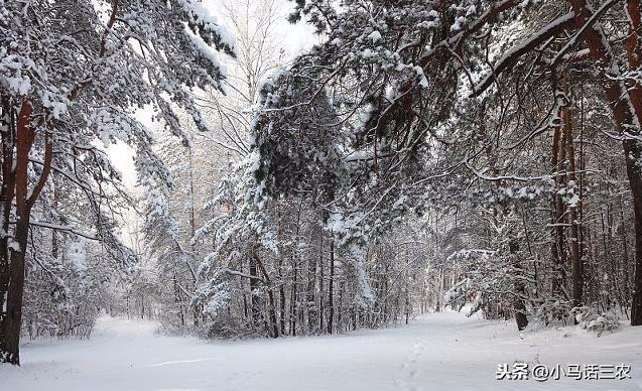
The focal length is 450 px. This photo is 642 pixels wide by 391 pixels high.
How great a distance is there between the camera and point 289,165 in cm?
690

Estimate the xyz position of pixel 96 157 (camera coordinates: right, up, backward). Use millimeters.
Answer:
(-4656, 783, -9260)

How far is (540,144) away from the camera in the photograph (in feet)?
38.5

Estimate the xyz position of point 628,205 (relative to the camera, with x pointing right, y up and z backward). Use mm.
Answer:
(9926, -309, -14457)

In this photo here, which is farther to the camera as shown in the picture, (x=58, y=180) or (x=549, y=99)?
(x=58, y=180)

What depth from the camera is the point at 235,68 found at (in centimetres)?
1717

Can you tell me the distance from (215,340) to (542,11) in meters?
15.4

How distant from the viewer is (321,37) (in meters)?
7.02

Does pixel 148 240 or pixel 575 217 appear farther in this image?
pixel 148 240

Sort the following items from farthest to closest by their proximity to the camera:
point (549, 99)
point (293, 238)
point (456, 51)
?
point (293, 238), point (549, 99), point (456, 51)

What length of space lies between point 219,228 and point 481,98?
11.2 meters

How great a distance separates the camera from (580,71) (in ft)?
23.9

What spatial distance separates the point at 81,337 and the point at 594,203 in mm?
24284

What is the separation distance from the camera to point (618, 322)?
9.72m

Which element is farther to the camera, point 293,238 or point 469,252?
point 293,238

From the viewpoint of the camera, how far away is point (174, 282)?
22647mm

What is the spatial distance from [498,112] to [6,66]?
9.59m

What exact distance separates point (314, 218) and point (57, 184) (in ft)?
29.9

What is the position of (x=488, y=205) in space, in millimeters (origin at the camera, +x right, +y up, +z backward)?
(3176, -182, -8496)

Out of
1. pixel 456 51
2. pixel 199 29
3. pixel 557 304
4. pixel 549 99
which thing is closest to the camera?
pixel 456 51

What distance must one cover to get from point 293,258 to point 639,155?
13.4 metres

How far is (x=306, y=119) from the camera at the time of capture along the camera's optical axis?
668 cm

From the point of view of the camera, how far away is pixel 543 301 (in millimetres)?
12437
